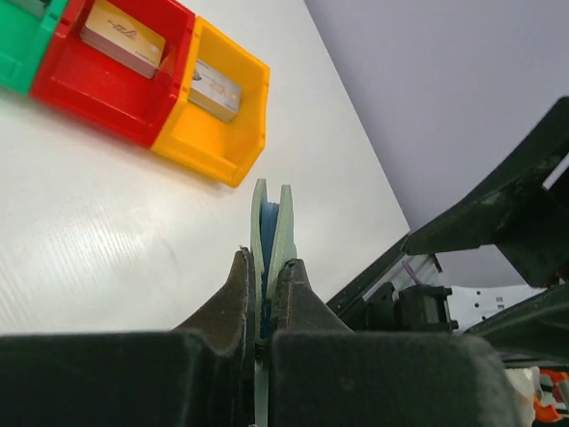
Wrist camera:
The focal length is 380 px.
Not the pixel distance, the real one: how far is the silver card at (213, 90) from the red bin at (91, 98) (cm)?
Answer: 18.1 cm
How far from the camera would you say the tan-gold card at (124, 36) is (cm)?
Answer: 45.4 cm
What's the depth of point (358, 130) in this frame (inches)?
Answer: 32.1 in
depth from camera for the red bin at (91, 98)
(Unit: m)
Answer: 0.381 m
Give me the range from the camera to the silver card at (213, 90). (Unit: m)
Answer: 0.525 m
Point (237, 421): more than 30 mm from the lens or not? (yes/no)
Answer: Yes
